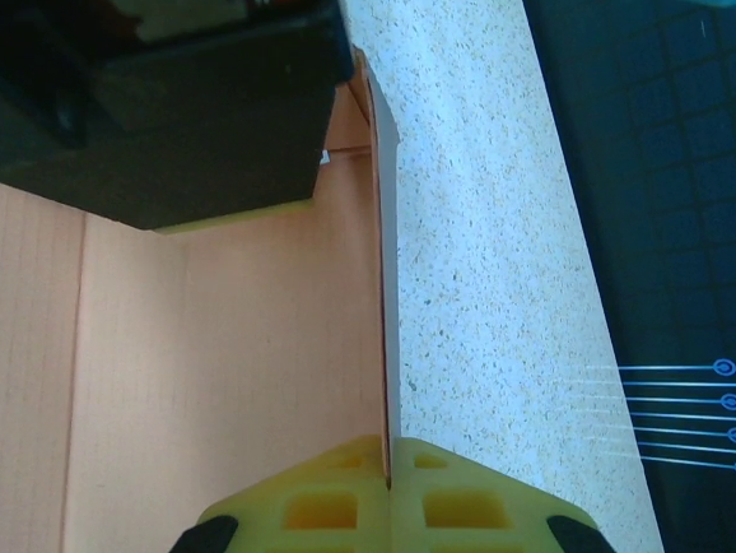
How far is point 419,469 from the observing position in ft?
0.250

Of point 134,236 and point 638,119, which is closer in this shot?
point 134,236

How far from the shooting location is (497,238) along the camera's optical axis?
340 millimetres

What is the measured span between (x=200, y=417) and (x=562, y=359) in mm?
326

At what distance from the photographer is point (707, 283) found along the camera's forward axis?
430 millimetres

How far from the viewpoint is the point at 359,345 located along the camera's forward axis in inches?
4.88

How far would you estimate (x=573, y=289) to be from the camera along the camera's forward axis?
0.426 m

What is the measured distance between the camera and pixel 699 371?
46.1cm

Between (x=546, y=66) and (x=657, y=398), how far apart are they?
0.345 m

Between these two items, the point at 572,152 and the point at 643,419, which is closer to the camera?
the point at 572,152

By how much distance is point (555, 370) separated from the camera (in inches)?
15.09

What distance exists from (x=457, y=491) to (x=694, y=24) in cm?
44.3

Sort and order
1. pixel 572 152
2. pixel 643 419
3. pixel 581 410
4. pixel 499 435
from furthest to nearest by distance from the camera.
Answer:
pixel 643 419 > pixel 572 152 > pixel 581 410 > pixel 499 435

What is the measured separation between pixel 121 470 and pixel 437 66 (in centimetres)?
27.5

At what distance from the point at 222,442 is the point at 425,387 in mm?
149

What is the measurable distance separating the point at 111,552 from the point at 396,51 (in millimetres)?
264

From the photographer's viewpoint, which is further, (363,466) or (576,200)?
(576,200)

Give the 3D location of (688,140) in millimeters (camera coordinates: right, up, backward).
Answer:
(265, 112, -401)

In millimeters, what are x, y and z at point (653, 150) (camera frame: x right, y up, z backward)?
(246, 108, -418)

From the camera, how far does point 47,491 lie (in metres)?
0.142

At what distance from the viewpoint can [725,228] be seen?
0.407 meters

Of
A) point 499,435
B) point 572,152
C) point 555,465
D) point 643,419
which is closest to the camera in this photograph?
point 499,435

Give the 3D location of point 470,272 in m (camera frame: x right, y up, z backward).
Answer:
(0.064, 0.003, -0.311)
